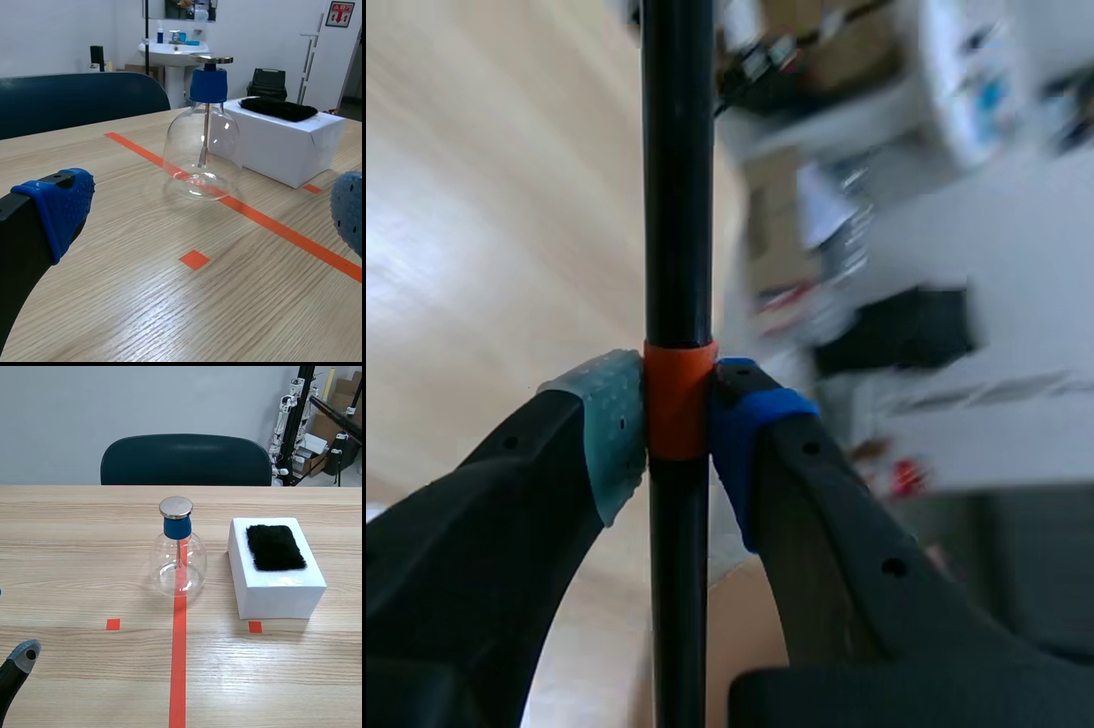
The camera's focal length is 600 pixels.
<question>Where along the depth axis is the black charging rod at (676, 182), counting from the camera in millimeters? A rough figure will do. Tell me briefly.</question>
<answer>100 millimetres, roughly.</answer>
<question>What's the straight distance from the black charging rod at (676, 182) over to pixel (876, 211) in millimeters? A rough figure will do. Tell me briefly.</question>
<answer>Best guess: 2344 millimetres.</answer>
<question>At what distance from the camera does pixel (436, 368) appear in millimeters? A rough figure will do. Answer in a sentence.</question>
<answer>The depth is 303 millimetres.</answer>
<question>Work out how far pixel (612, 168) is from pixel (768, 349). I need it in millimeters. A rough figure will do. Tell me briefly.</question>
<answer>roughly 1680 millimetres</answer>
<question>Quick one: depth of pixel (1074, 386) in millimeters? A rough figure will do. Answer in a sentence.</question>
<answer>I'd estimate 2112 millimetres.</answer>
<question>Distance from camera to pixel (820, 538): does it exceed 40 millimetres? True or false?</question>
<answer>true</answer>
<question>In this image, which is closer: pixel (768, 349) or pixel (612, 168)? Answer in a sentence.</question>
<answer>That's pixel (612, 168).</answer>
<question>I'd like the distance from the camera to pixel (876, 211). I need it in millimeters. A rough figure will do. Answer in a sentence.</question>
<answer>I'd estimate 2301 millimetres.</answer>
